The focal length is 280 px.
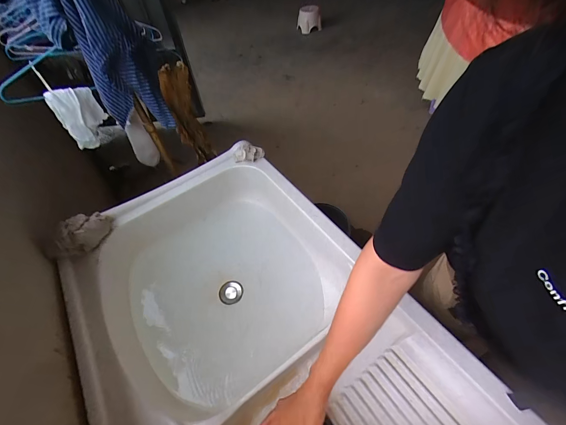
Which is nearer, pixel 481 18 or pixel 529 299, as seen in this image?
pixel 529 299

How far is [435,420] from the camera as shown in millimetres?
474

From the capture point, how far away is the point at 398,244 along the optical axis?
1.219 feet

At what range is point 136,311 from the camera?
2.444 ft

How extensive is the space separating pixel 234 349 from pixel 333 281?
28.9cm

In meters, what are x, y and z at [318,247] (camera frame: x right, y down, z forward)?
(0.096, 0.094, 0.765)

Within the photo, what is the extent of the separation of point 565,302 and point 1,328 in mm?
725

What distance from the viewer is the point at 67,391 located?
473 millimetres

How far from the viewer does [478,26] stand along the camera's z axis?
141.6 cm

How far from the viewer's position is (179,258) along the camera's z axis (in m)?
0.830

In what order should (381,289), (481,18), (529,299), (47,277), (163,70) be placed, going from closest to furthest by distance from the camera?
(529,299)
(381,289)
(47,277)
(163,70)
(481,18)

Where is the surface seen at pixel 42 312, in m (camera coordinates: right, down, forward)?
(-0.454, 0.188, 0.528)

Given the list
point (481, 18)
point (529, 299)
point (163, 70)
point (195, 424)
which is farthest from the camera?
point (481, 18)

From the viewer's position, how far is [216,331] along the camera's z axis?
708 mm

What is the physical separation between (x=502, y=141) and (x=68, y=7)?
729mm

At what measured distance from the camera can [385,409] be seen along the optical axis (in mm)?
499

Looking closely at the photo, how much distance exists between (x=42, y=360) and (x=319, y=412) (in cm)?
46.9

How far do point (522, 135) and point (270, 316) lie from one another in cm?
65.5

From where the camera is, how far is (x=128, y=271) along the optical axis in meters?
0.767

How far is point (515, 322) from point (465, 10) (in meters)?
1.691

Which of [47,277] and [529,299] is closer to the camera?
[529,299]

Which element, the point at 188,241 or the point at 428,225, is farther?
the point at 188,241

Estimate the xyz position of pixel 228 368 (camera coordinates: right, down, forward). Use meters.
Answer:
(-0.123, 0.352, 0.632)
